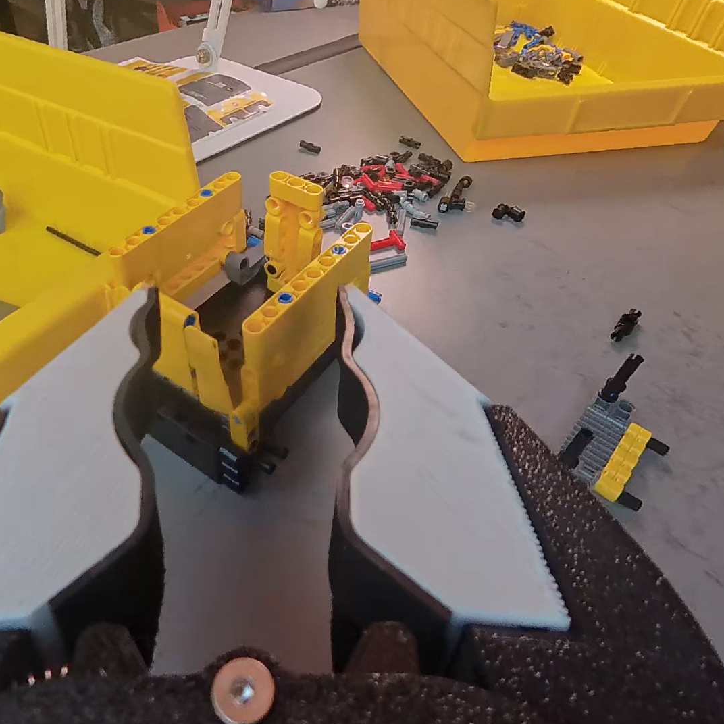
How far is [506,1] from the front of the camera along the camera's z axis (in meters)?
0.584

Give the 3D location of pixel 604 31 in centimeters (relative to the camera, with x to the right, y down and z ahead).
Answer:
(20.5, -29.2, 52.1)

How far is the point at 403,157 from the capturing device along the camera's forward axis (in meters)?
0.391

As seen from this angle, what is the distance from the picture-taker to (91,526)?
0.067m

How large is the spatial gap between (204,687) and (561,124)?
40.2 cm

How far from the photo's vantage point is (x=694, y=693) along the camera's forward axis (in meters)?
0.065

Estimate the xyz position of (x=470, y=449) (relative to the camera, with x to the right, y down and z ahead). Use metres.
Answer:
(0.016, 0.014, 0.091)

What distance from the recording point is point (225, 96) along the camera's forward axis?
0.420m

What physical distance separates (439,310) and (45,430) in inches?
9.07

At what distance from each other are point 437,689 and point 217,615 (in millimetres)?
139

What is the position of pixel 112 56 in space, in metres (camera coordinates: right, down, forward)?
(-0.250, -0.306, 0.497)

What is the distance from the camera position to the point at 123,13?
1.945 metres

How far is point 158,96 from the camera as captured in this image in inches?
8.33

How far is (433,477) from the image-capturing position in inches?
3.33

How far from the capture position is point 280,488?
0.680 ft
